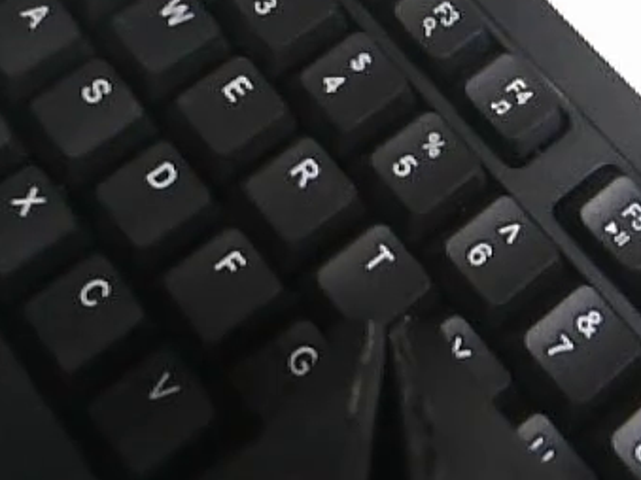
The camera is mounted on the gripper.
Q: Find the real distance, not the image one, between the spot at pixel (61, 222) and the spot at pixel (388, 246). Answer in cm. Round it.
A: 5cm.
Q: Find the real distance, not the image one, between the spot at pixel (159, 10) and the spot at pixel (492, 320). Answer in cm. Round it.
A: 8cm.
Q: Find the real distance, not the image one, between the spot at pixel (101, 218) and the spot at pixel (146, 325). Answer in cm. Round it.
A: 2cm.
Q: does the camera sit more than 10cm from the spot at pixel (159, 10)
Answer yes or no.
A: Yes.
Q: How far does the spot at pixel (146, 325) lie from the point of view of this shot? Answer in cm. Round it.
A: 15cm.
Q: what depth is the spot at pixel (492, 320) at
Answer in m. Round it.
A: 0.15m.
